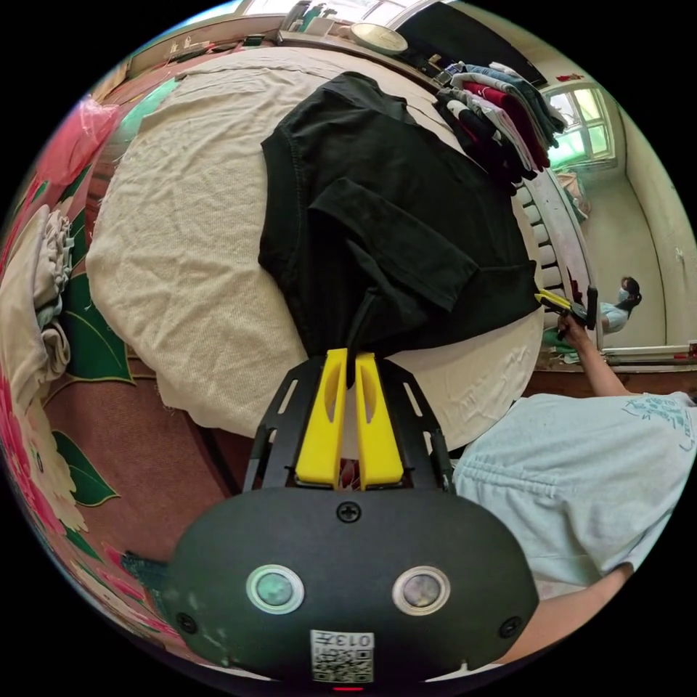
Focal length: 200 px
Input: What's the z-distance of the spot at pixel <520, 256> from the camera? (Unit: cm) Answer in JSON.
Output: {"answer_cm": 36.7}
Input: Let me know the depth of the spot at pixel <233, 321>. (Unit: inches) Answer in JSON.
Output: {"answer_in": 5.3}
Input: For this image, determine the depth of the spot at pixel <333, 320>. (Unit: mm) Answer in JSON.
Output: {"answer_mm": 163}
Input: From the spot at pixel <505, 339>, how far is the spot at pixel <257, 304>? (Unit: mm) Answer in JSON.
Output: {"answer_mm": 398}
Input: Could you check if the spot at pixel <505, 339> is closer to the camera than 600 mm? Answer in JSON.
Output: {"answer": true}
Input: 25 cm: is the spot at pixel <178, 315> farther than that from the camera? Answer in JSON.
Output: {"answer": false}
